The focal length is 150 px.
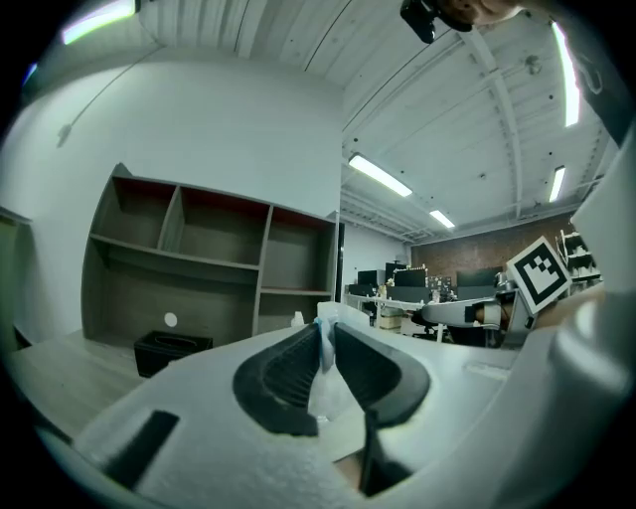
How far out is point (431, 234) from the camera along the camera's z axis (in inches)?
166.05

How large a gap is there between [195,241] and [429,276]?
261.6 cm

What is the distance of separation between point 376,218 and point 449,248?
9.059ft

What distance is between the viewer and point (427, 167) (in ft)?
6.244

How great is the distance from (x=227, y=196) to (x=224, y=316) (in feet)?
1.312

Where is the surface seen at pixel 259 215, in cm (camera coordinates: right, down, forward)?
(-22.7, -14.2, 52.5)

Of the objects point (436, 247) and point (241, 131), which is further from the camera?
point (436, 247)

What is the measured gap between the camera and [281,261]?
1.881ft

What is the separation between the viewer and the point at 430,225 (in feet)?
12.571

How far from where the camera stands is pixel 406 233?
4312mm

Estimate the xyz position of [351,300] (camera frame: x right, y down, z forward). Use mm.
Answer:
(727, 1143, 3479)

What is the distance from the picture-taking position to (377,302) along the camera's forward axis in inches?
103.77

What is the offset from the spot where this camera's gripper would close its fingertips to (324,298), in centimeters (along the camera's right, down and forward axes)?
(0.5, 12.1, 45.1)

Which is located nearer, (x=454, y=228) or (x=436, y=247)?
(x=454, y=228)

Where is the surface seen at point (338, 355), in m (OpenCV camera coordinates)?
(0.013, 0.076, 0.099)

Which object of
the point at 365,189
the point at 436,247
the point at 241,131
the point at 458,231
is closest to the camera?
the point at 241,131

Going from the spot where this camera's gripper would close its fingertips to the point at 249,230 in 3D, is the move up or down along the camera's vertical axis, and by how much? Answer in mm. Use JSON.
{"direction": "up", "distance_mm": 141}

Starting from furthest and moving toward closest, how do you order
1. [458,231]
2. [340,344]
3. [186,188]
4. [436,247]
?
[436,247] > [458,231] > [186,188] > [340,344]

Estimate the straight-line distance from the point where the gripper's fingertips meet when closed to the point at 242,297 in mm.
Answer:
477

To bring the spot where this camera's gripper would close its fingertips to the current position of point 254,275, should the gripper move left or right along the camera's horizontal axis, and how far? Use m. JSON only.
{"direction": "left", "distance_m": 0.244}

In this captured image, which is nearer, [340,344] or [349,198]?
[340,344]

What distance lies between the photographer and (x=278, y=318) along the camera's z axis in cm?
53.7

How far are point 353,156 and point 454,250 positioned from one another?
454.8cm

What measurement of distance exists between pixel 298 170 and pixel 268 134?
0.255m

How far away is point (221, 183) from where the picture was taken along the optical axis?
19.51 inches

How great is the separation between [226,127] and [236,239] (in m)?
0.562

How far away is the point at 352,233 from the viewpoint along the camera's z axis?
403.0cm
